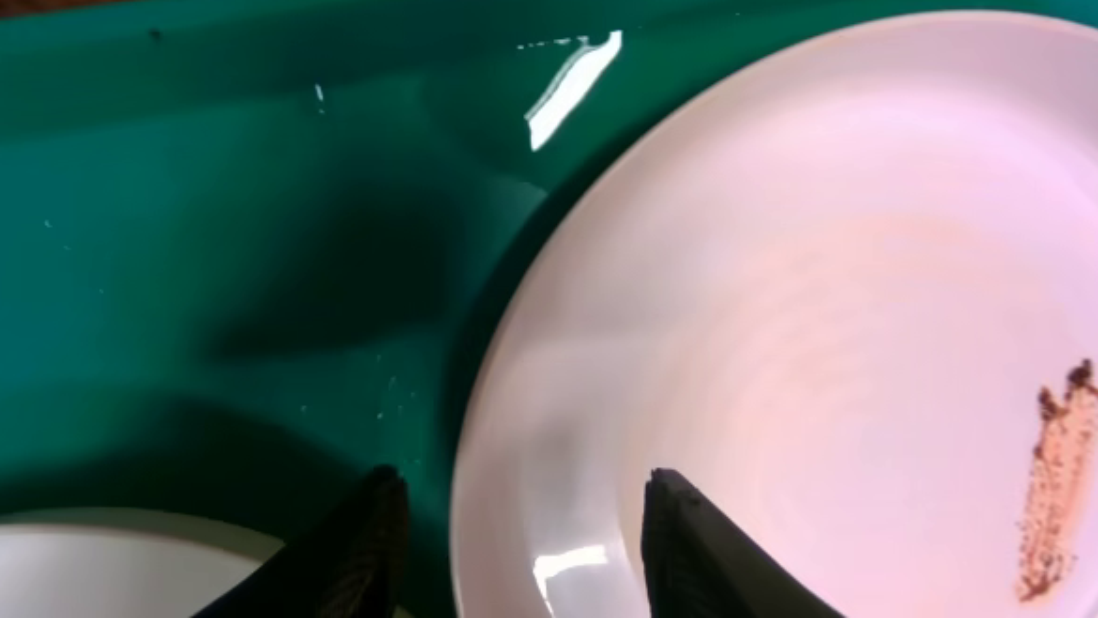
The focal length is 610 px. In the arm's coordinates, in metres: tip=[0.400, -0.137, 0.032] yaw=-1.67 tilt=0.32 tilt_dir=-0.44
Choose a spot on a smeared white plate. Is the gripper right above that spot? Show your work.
Smeared white plate: at (806, 318)
Spot straight below the gripper: (506, 428)
Error right in the image ≈ 0.065 m
Error up in the image ≈ 0.021 m
Image right, in the arm's axes = (cos(yaw), sin(yaw)) = (cos(-1.67), sin(-1.67)) = (-0.099, -0.995)
Image up, in the arm's axes = (-sin(yaw), cos(yaw)) = (0.995, -0.099)
Move = error right · image right + error up · image up = 0.065 · (-0.099, -0.995) + 0.021 · (0.995, -0.099) = (0.014, -0.067) m
Goal = tip + move = (0.400, -0.137) + (0.014, -0.067) = (0.414, -0.204) m
Distance to move = √(0.014² + (-0.067)²) = 0.068 m
Lined up (within 0.02 m)? 0.068 ≥ 0.02, so no
